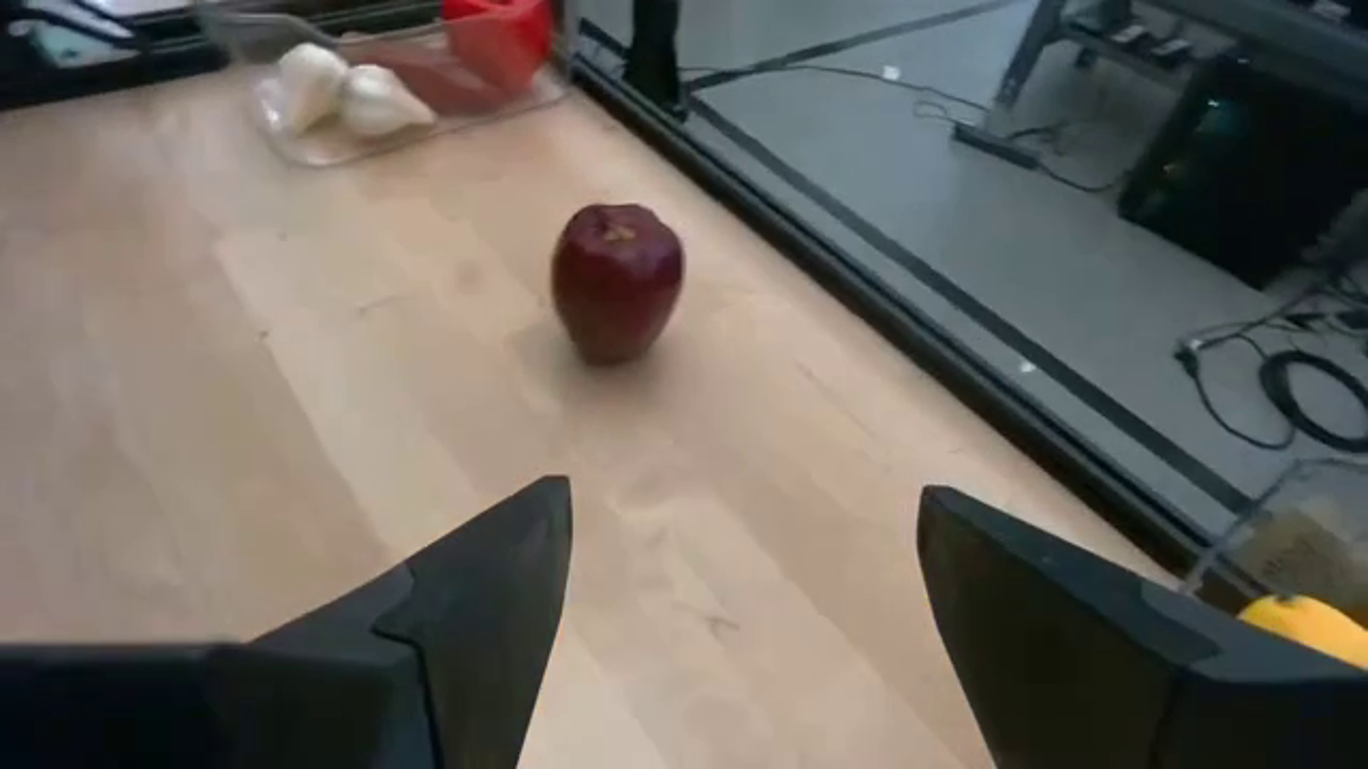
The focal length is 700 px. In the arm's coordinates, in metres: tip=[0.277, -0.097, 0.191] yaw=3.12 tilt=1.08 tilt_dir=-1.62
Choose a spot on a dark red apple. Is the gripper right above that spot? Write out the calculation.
Dark red apple: pixel (620, 253)
Going straight down, the gripper lands: below the picture
Offset right in the picture ≈ -0.041 m
Offset up in the picture ≈ 0.212 m
Picture right, in the arm's axes = (cos(yaw), sin(yaw)) = (cos(3.12), sin(3.12)) = (-1.000, 0.022)
Picture up, in the arm's axes = (-sin(yaw), cos(yaw)) = (-0.022, -1.000)
Move = offset right * picture right + offset up * picture up = -0.041 * (-1.000, 0.022) + 0.212 * (-0.022, -1.000) = (0.036, -0.213) m
Goal = tip + move = (0.277, -0.097) + (0.036, -0.213) = (0.313, -0.310) m
Distance to move = sqrt(0.036^2 + (-0.213)^2) = 0.216 m
Lined up (within 0.02 m)? 0.216 >= 0.02, so no
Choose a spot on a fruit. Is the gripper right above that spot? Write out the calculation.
Fruit: pixel (1294, 618)
Going straight down, the gripper lands: below the picture
Offset right in the picture ≈ 0.237 m
Offset up in the picture ≈ 0.054 m
Picture right, in the arm's axes = (cos(yaw), sin(yaw)) = (cos(3.12), sin(3.12)) = (-1.000, 0.022)
Picture up, in the arm's axes = (-sin(yaw), cos(yaw)) = (-0.022, -1.000)
Move = offset right * picture right + offset up * picture up = 0.237 * (-1.000, 0.022) + 0.054 * (-0.022, -1.000) = (-0.238, -0.049) m
Goal = tip + move = (0.277, -0.097) + (-0.238, -0.049) = (0.039, -0.146) m
Distance to move = sqrt((-0.238)^2 + (-0.049)^2) = 0.243 m
Lined up (within 0.02 m)? 0.243 >= 0.02, so no
